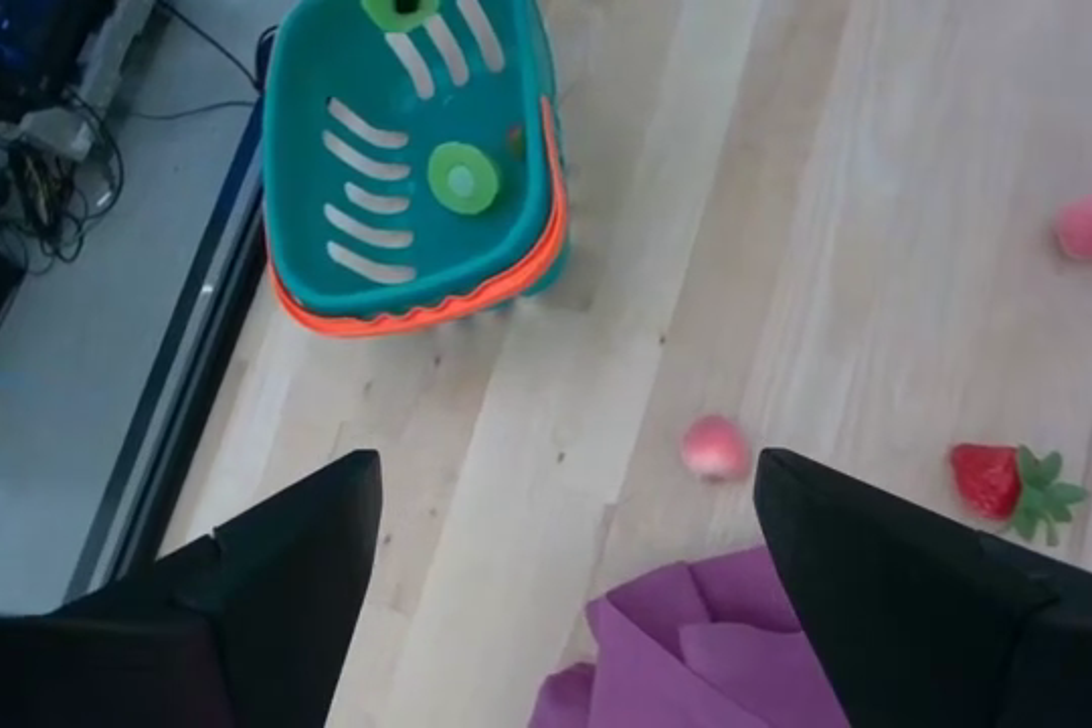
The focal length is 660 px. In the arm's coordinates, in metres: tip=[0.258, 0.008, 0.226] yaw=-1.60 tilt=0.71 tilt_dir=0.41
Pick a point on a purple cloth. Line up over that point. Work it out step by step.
Purple cloth: at (712, 648)
Where the gripper would land: (702, 534)
Offset right in the image ≈ 0.005 m
Offset up in the image ≈ -0.046 m
Image right, in the arm's axes = (cos(yaw), sin(yaw)) = (cos(-1.60), sin(-1.60)) = (-0.029, -1.000)
Image up, in the arm's axes = (-sin(yaw), cos(yaw)) = (1.000, -0.029)
Move = offset right · image right + offset up · image up = 0.005 · (-0.029, -1.000) + (-0.046) · (1.000, -0.029) = (-0.046, -0.004) m
Target = tip + move = (0.258, 0.008) + (-0.046, -0.004) = (0.212, 0.004) m
Length of the move = √((-0.046)² + (-0.004)²) = 0.046 m
Lined up before moving (within 0.02 m)? 0.046 ≥ 0.02, so no
